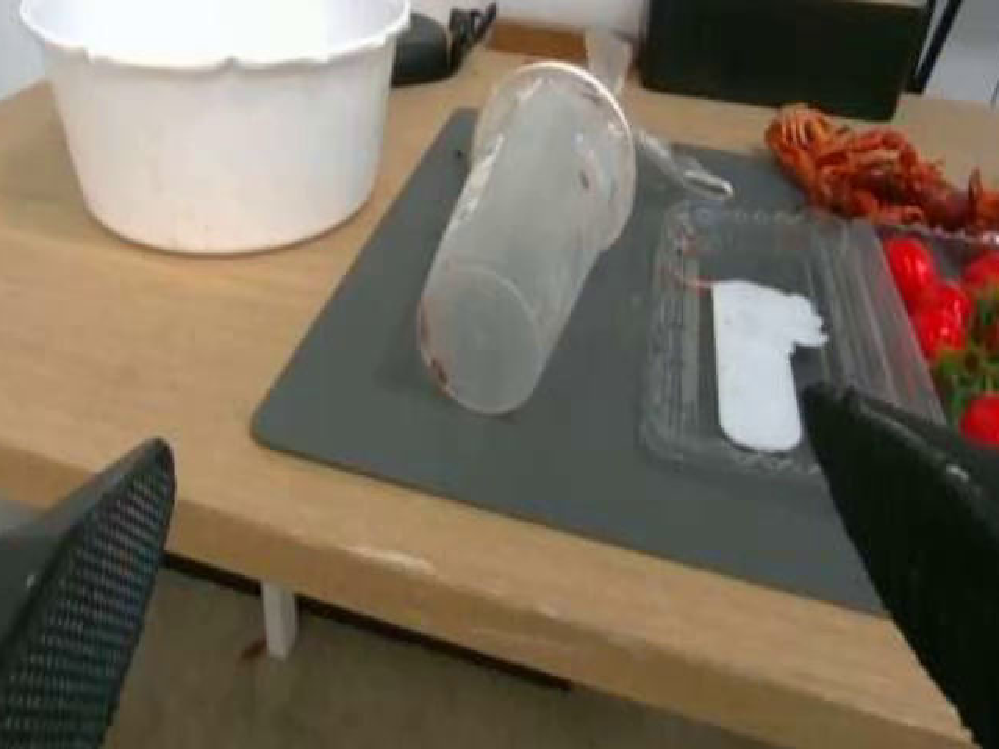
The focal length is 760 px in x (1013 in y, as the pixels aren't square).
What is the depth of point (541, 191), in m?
0.34
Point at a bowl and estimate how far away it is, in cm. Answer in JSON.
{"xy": [219, 78], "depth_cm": 37.2}
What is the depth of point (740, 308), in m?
0.40
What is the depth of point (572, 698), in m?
1.19
